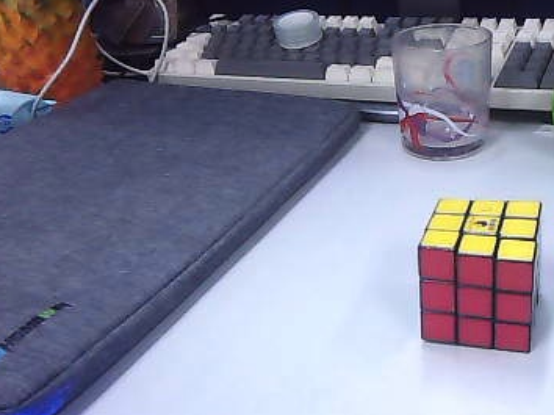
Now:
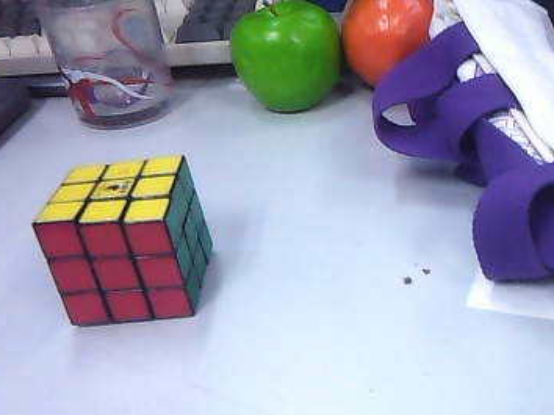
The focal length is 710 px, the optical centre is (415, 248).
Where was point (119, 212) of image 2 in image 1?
[492, 248]
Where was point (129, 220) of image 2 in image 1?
[501, 256]
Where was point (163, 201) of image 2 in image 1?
[530, 244]
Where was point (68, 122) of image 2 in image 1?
[392, 148]
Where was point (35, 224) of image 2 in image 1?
[420, 247]
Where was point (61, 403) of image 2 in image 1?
[419, 410]
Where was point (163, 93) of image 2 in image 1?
[481, 132]
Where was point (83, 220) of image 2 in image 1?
[461, 250]
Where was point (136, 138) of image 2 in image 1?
[452, 171]
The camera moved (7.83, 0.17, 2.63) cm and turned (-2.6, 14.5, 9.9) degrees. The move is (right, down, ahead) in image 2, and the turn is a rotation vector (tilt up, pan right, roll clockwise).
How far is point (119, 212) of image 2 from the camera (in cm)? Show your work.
Match in image 1: (492, 248)
Lens distortion: small
With the camera's turn undone = (492, 248) rotated by (2.6, -14.5, -9.9) degrees = (308, 218)
Parallax in x = 308 - 119 = 189 px
Pixels from centre = 308 - 415 = -107 px
Depth = (focal length * move right - pixels from centre * move ahead) / parallax = (710 * 7.83 - (-107) * 2.63) / 189 = (5559.3 - (-281.41)) / 189 = 5840.71 / 189 = 30.9 cm
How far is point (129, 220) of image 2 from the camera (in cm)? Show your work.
Match in image 1: (501, 256)
Lens distortion: small
With the camera's turn undone = (501, 256) rotated by (2.6, -14.5, -9.9) degrees = (318, 224)
Parallax in x = 318 - 129 = 189 px
Pixels from centre = 318 - 415 = -97 px
Depth = (focal length * move right - pixels from centre * move ahead) / parallax = (710 * 7.83 - (-97) * 2.63) / 189 = (5559.3 - (-255.11)) / 189 = 5814.41 / 189 = 30.8 cm
